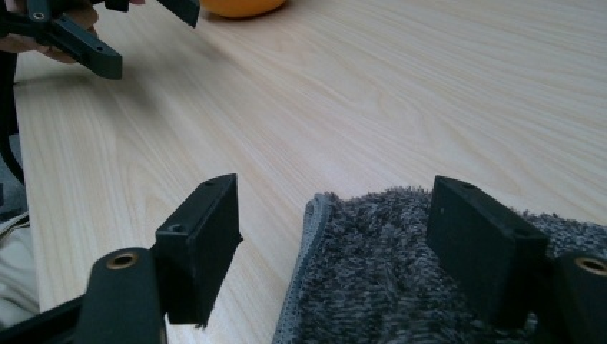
Q: What's the distance to the point at <400, 53> from the camera position? Answer in a sentence.
A: I'd estimate 28 cm.
Q: Which is farther away in this picture, the point at <189, 144> or the point at <530, 165>? Answer in a sentence.
A: It would be the point at <189, 144>.
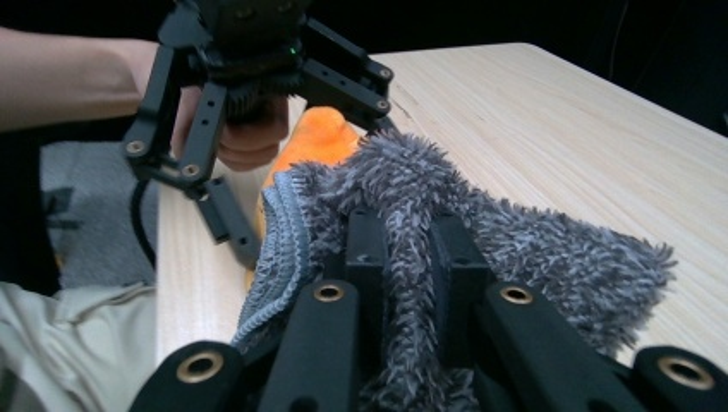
Q: What's the distance to the point at <474, 133> from the camera position? Answer in a sentence.
A: I'd estimate 41 cm.
Q: Which is farther away in this picture, the point at <565, 121> or the point at <502, 301>? Answer in a sentence.
A: It would be the point at <565, 121>.
